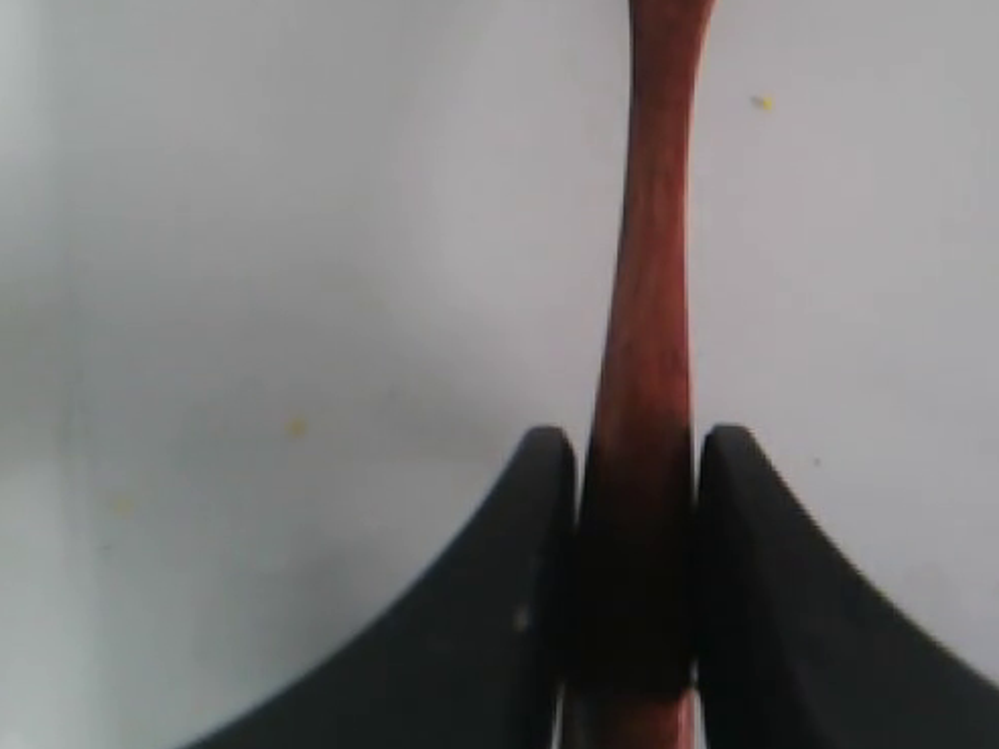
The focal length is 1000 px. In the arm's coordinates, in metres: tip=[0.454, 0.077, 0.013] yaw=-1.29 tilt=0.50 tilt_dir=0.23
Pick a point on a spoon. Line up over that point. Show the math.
Spoon: pixel (656, 155)
Spot straight below the gripper: (636, 498)
Offset right in the picture ≈ 0.001 m
Offset up in the picture ≈ 0.041 m
Picture right, in the arm's axes = (cos(yaw), sin(yaw)) = (cos(-1.29), sin(-1.29)) = (0.277, -0.961)
Picture up, in the arm's axes = (-sin(yaw), cos(yaw)) = (0.961, 0.277)
Move = offset right × picture right + offset up × picture up = 0.001 × (0.277, -0.961) + 0.041 × (0.961, 0.277) = (0.040, 0.010) m
Goal = tip + move = (0.454, 0.077) + (0.040, 0.010) = (0.494, 0.087) m
Length of the move = √(0.040² + 0.010²) = 0.041 m
Lined up before the move (within 0.02 m)? 0.041 ≥ 0.02, so no
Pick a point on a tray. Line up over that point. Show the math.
Tray: pixel (301, 195)
Spot straight below the gripper: (636, 498)
Offset right in the picture ≈ -0.049 m
Offset up in the picture ≈ 0.040 m
Picture right, in the arm's axes = (cos(yaw), sin(yaw)) = (cos(-1.29), sin(-1.29)) = (0.277, -0.961)
Picture up, in the arm's axes = (-sin(yaw), cos(yaw)) = (0.961, 0.277)
Move = offset right × picture right + offset up × picture up = -0.049 × (0.277, -0.961) + 0.040 × (0.961, 0.277) = (0.025, 0.058) m
Goal = tip + move = (0.454, 0.077) + (0.025, 0.058) = (0.479, 0.135) m
Length of the move = √(0.025² + 0.058²) = 0.063 m
Lined up before the move (within 0.02 m)? 0.063 ≥ 0.02, so no
